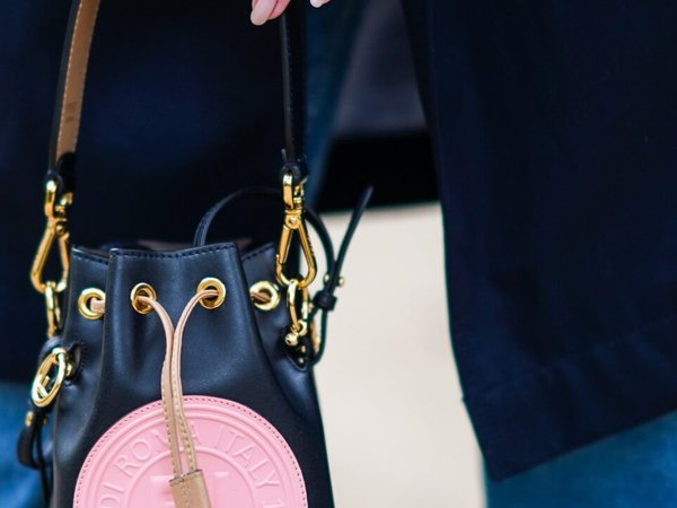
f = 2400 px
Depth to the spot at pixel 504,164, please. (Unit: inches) 41.0 inches
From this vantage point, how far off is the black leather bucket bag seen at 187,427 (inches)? 39.0 inches
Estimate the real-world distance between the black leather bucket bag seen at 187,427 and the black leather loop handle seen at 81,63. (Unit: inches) 6.5 inches
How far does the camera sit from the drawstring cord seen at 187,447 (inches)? 38.9 inches
